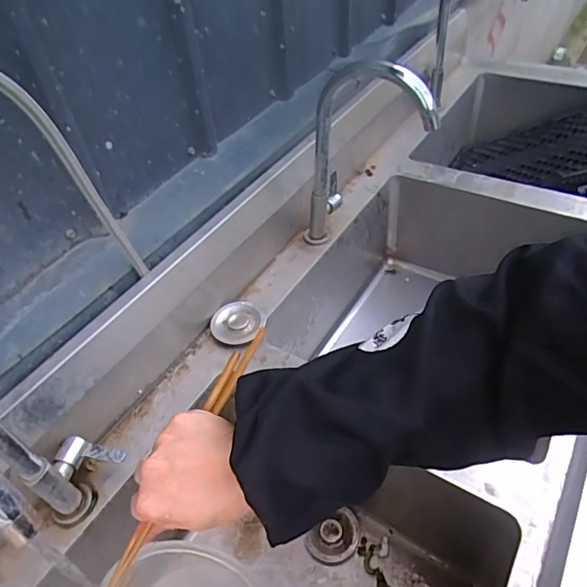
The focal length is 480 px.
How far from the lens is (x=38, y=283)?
0.594m

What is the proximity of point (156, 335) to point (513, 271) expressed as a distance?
0.494 m

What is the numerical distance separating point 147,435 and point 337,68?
0.855 m

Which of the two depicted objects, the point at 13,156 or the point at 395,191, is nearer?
the point at 13,156

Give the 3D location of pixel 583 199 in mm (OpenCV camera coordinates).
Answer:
(521, -168, 862)

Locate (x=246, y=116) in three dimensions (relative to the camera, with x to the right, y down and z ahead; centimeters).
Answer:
(-8.7, -32.3, 87.7)

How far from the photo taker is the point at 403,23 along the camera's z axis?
107.8 centimetres

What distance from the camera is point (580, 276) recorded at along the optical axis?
10.50 inches

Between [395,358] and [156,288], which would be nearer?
[395,358]

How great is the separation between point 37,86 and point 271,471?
0.464m

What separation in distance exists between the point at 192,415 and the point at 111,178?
16.15 inches

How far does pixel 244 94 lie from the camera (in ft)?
2.823

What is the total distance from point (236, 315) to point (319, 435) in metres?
0.446

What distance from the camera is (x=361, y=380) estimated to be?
0.316 meters

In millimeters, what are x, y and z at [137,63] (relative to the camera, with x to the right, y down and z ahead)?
(-201, -297, 619)

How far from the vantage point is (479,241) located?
1.019 metres

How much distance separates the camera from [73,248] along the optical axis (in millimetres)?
632

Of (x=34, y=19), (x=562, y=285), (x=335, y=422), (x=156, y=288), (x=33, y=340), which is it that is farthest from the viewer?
(x=156, y=288)

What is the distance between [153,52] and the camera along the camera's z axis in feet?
2.108

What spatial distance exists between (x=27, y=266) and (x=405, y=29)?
3.213 ft

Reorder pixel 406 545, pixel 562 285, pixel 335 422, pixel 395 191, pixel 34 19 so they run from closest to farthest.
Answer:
pixel 562 285
pixel 335 422
pixel 34 19
pixel 406 545
pixel 395 191

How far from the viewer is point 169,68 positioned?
681 millimetres

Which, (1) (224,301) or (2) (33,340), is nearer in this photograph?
(2) (33,340)
